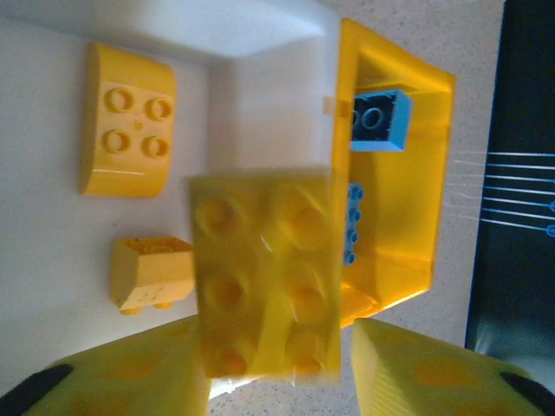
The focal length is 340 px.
- For the small yellow brick seen at (x=152, y=272) to come early in a sideways sweep across the picture, which side should the sweep start on, left or right?
- left
- Zoomed in at the top of this image and scrolling down, which of the small yellow brick seen at (x=152, y=272) or the curved yellow brick seen at (x=130, y=130) comes into view first?
- the curved yellow brick
